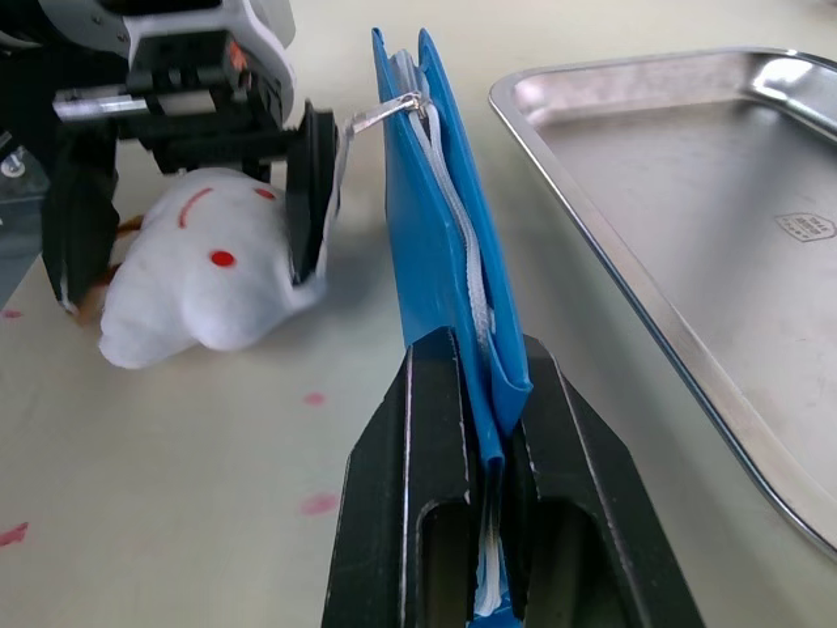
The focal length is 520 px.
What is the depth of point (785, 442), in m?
0.15
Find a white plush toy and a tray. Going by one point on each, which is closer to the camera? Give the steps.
White plush toy: at (202, 278), depth ≈ 15.9 cm
Tray: at (689, 164), depth ≈ 27.5 cm
Compare the depths: 15.9 < 27.5
Answer: white plush toy
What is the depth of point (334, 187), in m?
0.18
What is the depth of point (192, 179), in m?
0.18
